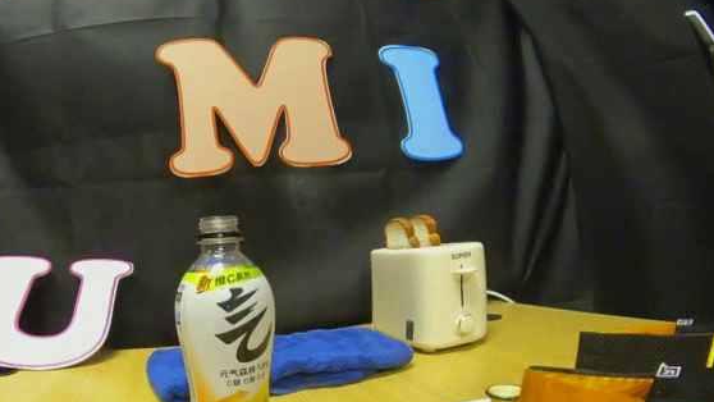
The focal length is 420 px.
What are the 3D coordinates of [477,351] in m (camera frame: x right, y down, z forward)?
(0.172, 0.200, 0.482)

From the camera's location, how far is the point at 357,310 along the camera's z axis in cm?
72.1

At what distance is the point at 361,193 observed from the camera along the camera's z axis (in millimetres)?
775

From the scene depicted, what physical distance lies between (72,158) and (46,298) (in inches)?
10.96

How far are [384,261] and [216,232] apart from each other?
16.44 inches

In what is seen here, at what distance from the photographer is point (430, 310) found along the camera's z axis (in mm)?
487

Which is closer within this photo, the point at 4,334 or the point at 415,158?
the point at 4,334

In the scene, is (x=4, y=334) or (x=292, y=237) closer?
(x=4, y=334)

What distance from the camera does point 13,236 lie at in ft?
1.569

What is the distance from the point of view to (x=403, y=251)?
1.771 ft

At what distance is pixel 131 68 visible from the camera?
629 millimetres

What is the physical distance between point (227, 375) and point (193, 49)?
2.292ft

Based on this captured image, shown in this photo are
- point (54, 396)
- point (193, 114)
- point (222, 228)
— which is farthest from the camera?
point (193, 114)

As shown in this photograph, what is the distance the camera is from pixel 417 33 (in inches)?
37.54

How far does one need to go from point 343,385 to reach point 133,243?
1.421ft

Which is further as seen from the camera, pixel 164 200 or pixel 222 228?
pixel 164 200

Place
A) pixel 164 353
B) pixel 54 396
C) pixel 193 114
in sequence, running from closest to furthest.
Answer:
pixel 54 396, pixel 164 353, pixel 193 114

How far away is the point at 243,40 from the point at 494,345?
74.1cm

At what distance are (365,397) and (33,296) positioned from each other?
21.35 inches

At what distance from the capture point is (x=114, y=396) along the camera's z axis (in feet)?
1.057

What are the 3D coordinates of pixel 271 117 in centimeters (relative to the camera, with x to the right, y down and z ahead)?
(-14.7, -17.4, 72.7)

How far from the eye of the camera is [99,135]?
57.9cm

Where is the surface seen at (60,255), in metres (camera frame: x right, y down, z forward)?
(-0.465, 0.094, 0.519)
